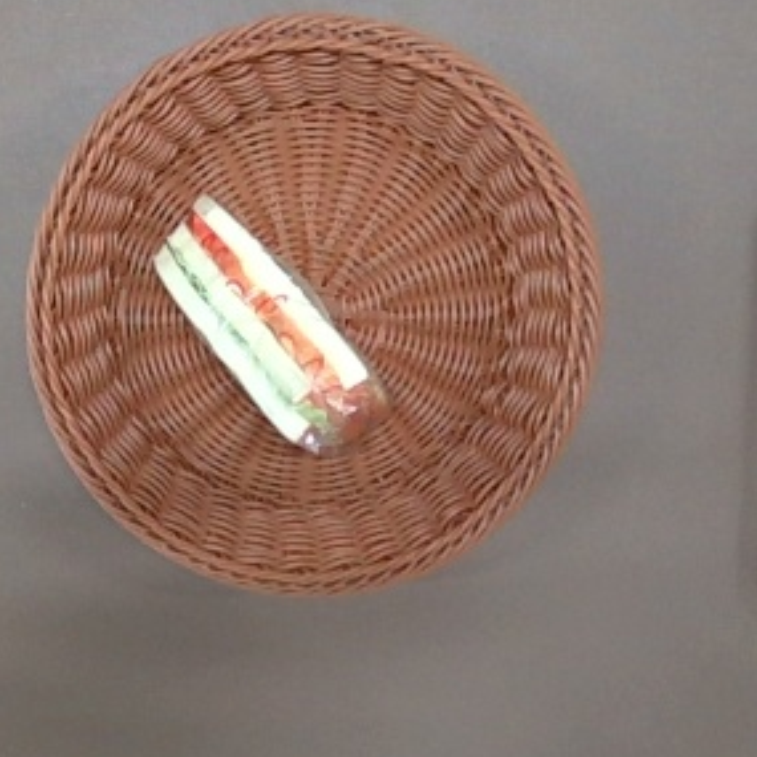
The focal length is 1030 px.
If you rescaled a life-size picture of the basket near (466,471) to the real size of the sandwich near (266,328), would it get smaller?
yes
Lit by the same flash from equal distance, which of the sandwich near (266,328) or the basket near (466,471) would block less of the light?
the sandwich
